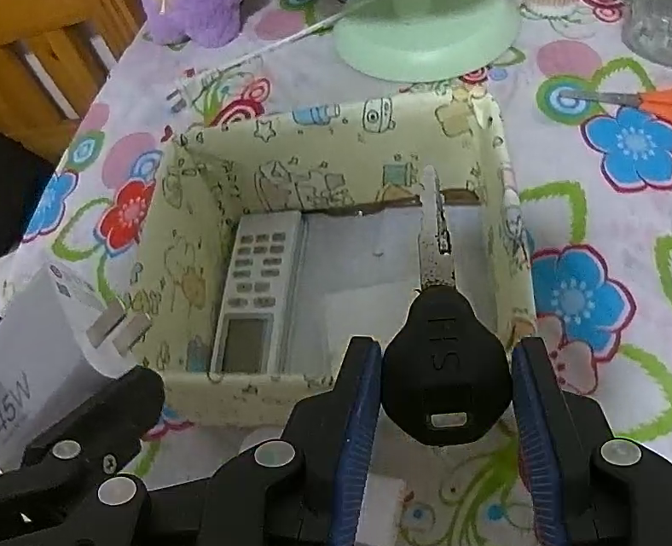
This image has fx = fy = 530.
Estimate how far from the lens the surface at (280, 309) is.
1: 3 in
2: 6 in
3: 24 in
4: 12 in
=> 4
Estimate how far from the lens the surface at (249, 393) is.
1: 13 in
2: 9 in
3: 6 in
=> 2
Estimate how far from the lens the surface at (528, 159) is.
1: 40 in
2: 14 in
3: 24 in
=> 2
Estimate how far from the lens the surface at (103, 23) is.
1: 23 in
2: 15 in
3: 35 in
=> 1
Estimate how far from the lens the surface at (599, 469) is.
1: 5 in
2: 10 in
3: 3 in
4: 1 in
=> 3
